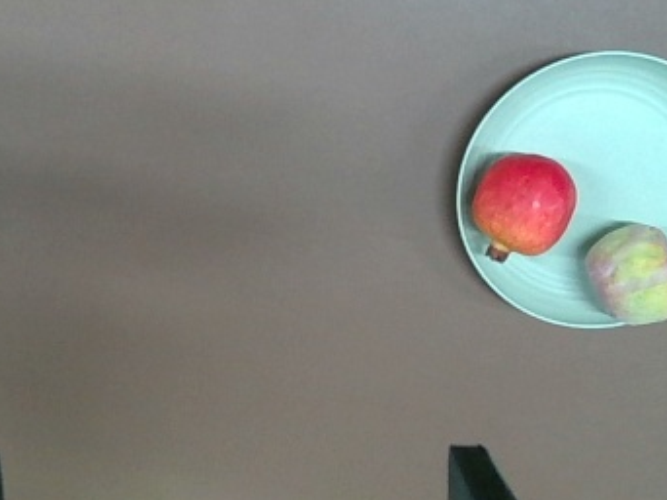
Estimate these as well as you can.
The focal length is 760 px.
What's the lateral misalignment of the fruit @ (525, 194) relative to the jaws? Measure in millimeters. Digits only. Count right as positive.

196

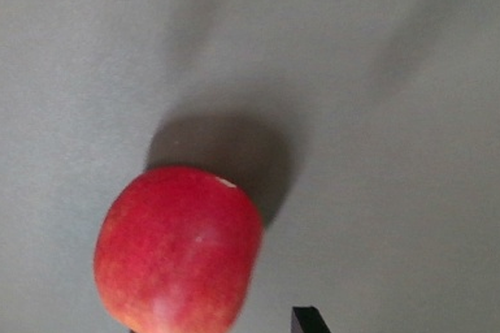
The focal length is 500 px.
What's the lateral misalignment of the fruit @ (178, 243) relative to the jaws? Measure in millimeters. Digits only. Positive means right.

12

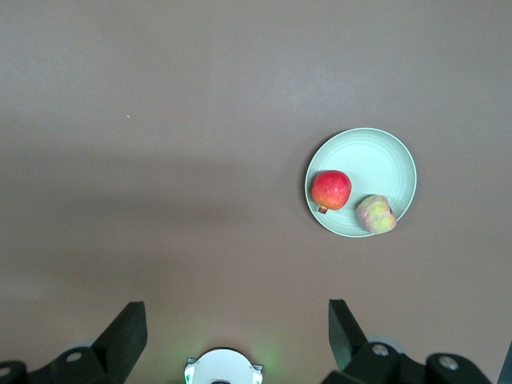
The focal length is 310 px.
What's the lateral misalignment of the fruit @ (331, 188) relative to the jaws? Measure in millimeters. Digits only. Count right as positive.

150

